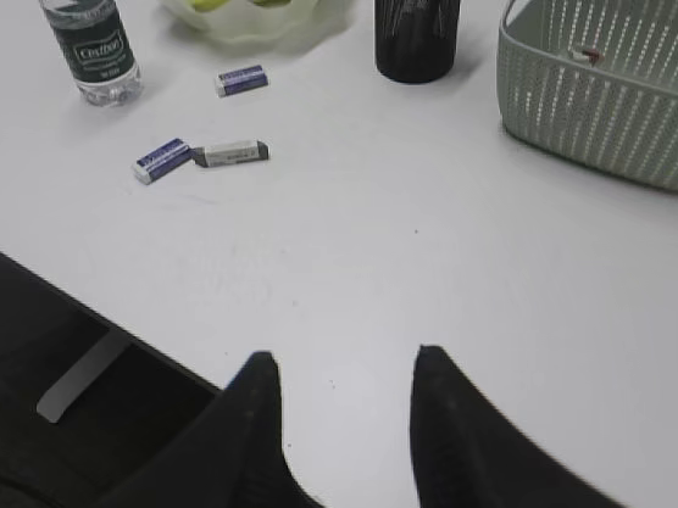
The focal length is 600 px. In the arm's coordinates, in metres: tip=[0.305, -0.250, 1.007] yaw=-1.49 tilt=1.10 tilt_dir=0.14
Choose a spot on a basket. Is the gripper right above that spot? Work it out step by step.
Basket: at (648, 115)
Spot straight below the gripper: below the picture
Offset right in the picture ≈ 0.197 m
Offset up in the picture ≈ 0.285 m
Picture right, in the arm's axes = (cos(yaw), sin(yaw)) = (cos(-1.49), sin(-1.49)) = (0.081, -0.997)
Picture up, in the arm's axes = (-sin(yaw), cos(yaw)) = (0.997, 0.081)
Move = offset right × picture right + offset up × picture up = 0.197 × (0.081, -0.997) + 0.285 × (0.997, 0.081) = (0.300, -0.173) m
New position = tip + move = (0.305, -0.250) + (0.300, -0.173) = (0.605, -0.423) m
Length of the move = √(0.300² + (-0.173)²) = 0.346 m
Lined up (within 0.02 m)? 0.346 ≥ 0.02, so no
